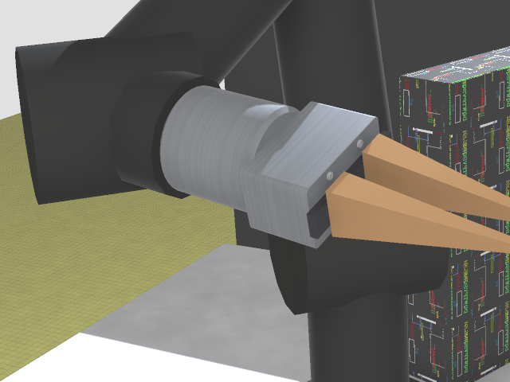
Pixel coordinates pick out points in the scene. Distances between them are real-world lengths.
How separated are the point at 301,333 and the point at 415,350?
0.508 feet

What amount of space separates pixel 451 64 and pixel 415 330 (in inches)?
9.76

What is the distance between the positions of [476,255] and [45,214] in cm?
375.1

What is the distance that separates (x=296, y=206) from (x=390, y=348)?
0.933 feet

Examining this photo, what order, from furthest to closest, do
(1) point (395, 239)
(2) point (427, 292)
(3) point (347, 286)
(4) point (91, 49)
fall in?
(2) point (427, 292), (3) point (347, 286), (4) point (91, 49), (1) point (395, 239)

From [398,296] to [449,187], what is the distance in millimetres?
260

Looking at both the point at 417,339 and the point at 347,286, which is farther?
the point at 417,339

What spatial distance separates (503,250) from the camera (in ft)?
1.94

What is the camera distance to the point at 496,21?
3.918ft

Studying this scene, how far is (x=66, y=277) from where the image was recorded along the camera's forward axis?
390.1 cm

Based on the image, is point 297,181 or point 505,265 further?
point 505,265

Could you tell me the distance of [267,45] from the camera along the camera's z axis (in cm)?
135.4

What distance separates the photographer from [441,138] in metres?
0.94

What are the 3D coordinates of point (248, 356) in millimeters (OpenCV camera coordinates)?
(-7, 166, 1110)

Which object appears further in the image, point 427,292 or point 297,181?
point 427,292

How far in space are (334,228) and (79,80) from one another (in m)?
0.19

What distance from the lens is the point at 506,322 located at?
1.04m

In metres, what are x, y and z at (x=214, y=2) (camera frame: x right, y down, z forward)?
(-0.028, -0.131, 0.767)

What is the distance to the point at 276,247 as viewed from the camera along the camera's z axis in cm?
89.8

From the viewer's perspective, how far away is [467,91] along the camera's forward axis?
938 mm

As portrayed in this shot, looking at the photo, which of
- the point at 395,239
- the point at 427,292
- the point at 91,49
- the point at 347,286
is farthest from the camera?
the point at 427,292

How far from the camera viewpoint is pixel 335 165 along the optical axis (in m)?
0.64

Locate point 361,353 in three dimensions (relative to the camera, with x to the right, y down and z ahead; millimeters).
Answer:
(84, 128, 870)
